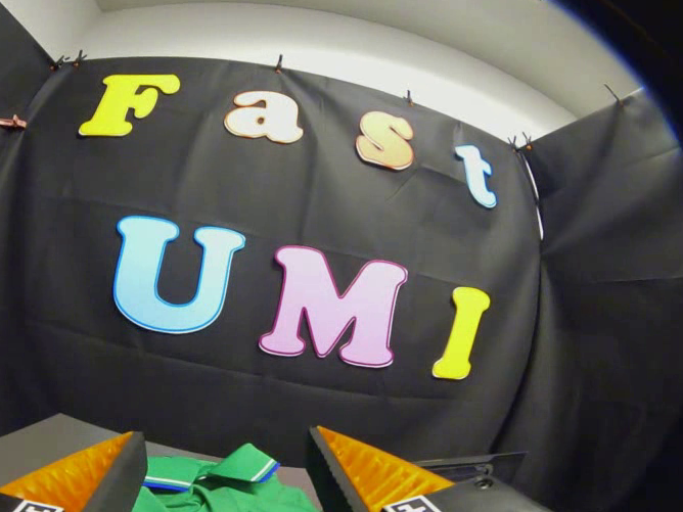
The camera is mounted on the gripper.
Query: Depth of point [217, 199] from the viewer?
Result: 822 mm.
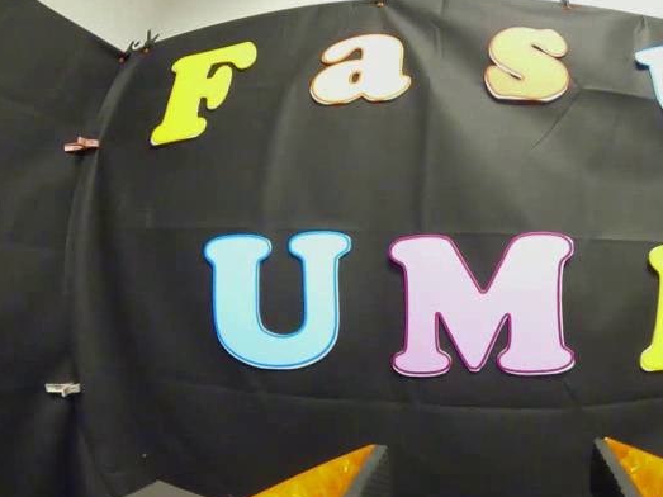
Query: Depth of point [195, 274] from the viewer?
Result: 939 mm.
